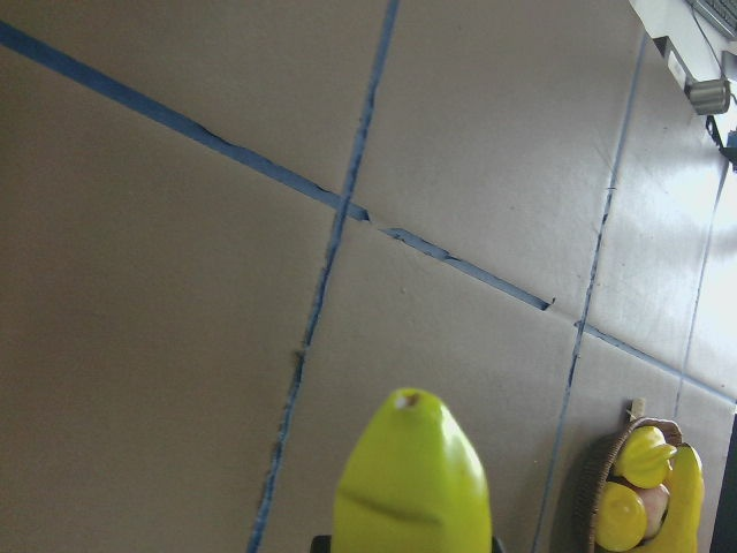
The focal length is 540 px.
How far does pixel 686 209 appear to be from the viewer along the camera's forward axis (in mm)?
854

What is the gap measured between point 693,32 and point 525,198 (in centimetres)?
83.6

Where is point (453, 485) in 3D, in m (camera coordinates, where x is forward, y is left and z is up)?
(0.131, -0.021, -0.050)

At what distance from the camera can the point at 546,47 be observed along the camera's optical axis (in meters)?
0.539

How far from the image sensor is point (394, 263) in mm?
424

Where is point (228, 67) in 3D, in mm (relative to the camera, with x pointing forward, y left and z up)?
(316, 83, 125)

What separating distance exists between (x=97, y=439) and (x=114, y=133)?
0.163 metres

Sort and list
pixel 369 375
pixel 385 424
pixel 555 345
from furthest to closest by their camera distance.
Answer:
pixel 555 345 > pixel 369 375 > pixel 385 424

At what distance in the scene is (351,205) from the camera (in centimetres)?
38.8

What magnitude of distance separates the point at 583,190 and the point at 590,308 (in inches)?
5.72

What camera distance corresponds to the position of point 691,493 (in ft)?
2.180

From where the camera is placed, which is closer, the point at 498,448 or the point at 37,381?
the point at 37,381

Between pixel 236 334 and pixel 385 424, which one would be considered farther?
pixel 236 334

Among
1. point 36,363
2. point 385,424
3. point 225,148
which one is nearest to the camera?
point 385,424

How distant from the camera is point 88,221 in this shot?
27.4 cm

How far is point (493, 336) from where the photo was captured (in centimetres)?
52.5

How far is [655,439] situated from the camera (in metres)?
0.686

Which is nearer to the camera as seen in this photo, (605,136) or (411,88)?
(411,88)

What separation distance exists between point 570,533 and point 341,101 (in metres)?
0.604

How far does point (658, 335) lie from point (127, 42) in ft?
2.668

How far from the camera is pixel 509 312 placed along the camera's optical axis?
0.540 meters

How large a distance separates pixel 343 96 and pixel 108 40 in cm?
15.4

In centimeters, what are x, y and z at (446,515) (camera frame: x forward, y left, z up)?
(12.8, -1.8, -5.6)
